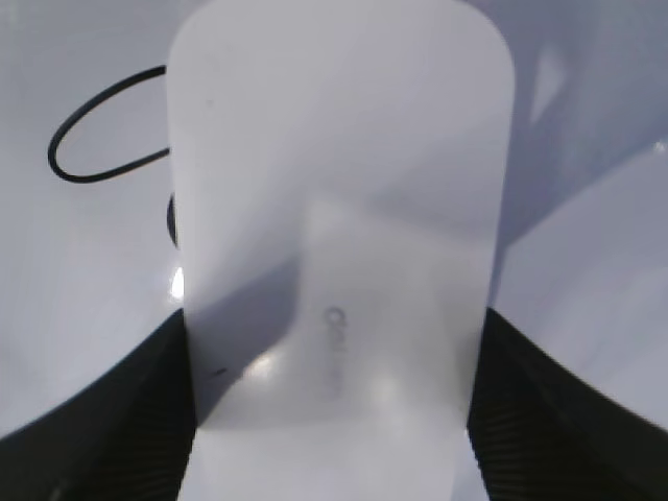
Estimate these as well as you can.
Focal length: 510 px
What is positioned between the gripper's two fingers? A smooth white object with rounded corners is between the fingers.
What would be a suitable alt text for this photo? A glossy white rounded object between two dark gripper fingers above a pale surface.
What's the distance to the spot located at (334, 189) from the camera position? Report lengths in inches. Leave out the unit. 3.6
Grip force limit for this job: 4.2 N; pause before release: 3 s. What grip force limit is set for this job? 4.2 N
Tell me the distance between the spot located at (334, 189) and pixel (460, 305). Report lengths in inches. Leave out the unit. 1.4
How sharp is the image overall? Soft and slightly blurry
